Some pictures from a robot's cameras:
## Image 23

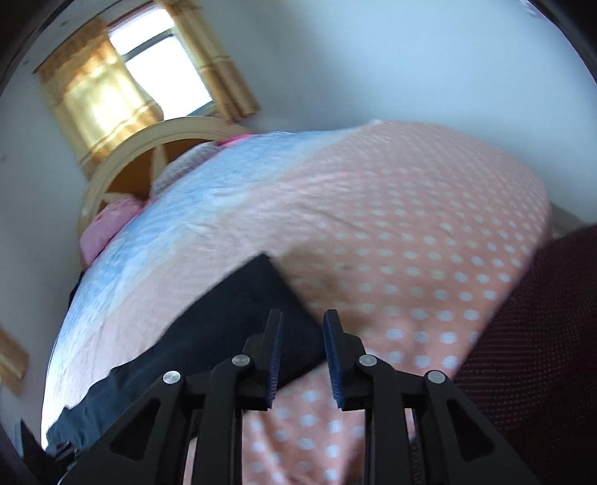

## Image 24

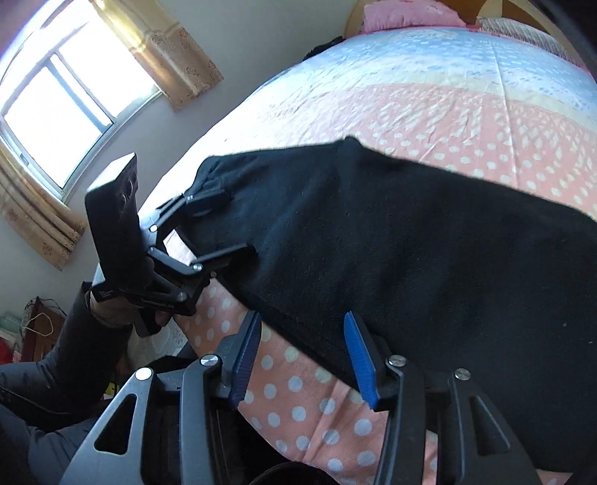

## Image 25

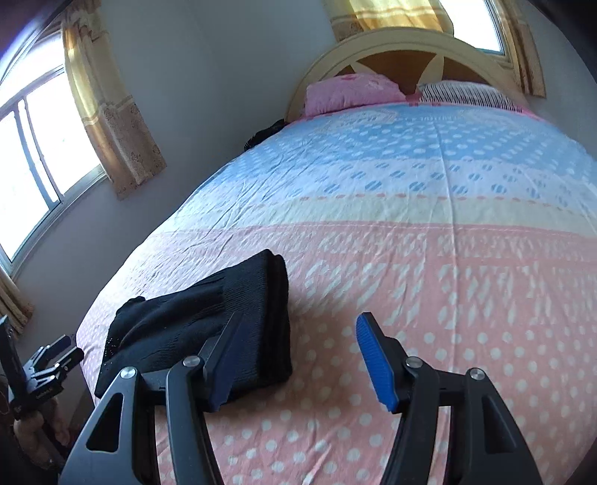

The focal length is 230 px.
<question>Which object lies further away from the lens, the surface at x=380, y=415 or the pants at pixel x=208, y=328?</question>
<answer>the pants at pixel x=208, y=328</answer>
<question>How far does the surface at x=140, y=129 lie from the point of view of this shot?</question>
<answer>approx. 39.8 inches</answer>
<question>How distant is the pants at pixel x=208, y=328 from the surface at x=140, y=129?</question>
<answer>approx. 58.8 inches</answer>
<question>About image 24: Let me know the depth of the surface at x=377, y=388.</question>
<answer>approx. 2.5 inches</answer>
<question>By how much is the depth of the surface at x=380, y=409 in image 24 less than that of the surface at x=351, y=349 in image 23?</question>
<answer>0.9 inches</answer>
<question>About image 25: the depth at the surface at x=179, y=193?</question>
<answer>approx. 54.2 inches</answer>
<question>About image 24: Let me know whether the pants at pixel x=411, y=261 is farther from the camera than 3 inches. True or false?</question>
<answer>true</answer>
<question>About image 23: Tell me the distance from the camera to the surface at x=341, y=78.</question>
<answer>approx. 46.7 inches</answer>
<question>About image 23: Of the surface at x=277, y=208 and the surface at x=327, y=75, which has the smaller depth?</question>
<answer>the surface at x=277, y=208</answer>
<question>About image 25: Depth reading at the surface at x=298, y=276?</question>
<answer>approx. 10.5 inches</answer>
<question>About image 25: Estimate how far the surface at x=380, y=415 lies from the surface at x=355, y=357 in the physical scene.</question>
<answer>approx. 2.2 inches</answer>
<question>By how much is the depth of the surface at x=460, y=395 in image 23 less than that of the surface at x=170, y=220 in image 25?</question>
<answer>21.8 inches</answer>
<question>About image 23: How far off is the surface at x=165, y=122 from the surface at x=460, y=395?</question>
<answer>approx. 79.2 inches</answer>
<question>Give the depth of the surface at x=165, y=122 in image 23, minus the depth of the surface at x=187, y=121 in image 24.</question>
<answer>8.8 inches</answer>
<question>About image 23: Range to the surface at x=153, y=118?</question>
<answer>approx. 51.6 inches</answer>
